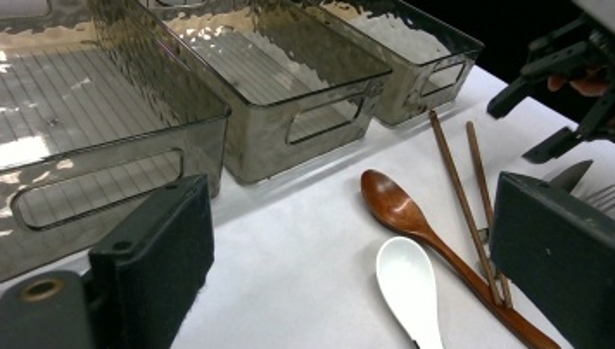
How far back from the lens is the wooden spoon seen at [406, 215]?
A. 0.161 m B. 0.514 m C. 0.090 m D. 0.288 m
D.
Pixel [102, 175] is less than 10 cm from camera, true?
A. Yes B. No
B.
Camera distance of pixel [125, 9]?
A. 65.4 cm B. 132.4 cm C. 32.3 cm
C.
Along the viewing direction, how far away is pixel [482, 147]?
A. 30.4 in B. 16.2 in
B.
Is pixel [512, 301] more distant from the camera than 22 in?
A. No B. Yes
A.
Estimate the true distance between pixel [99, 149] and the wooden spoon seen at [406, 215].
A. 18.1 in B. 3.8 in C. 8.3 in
C.
